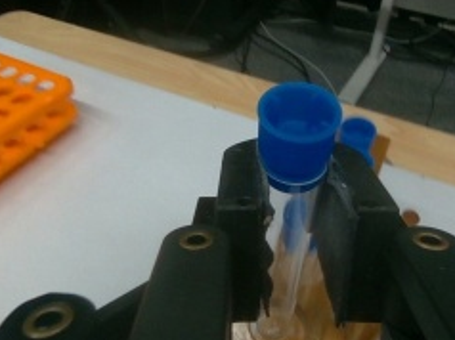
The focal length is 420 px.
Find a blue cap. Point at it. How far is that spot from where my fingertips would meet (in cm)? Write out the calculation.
Where the fingertips would meet: pixel (280, 178), depth ~ 11.2 cm
Blue cap: pixel (297, 107), depth ~ 7.2 cm
Forward = object depth - fingertip depth = 7.2 - 11.2 = -4.0 cm
Right of the fingertips ~ 0.0 cm
Down from the fingertips ~ -1.5 cm
Distance = sqrt(forward**2 + right**2 + down**2) = sqrt((-4.0)**2 + 0.0**2 + (-1.5)**2) = 4.3 cm
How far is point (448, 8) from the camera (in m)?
1.48
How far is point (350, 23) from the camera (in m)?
1.99
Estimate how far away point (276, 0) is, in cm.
204.8
